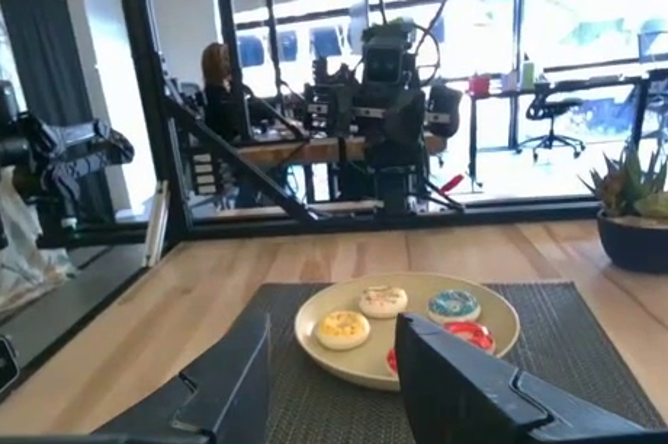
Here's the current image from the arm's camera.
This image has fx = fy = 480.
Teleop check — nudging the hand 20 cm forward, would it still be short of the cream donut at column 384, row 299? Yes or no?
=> yes
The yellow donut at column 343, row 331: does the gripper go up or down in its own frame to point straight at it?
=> down
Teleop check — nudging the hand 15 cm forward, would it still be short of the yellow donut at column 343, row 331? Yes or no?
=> yes
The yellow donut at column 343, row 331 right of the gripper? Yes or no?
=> yes
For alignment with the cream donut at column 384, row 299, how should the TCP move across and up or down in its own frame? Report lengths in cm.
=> right: 7.8, down: 14.9
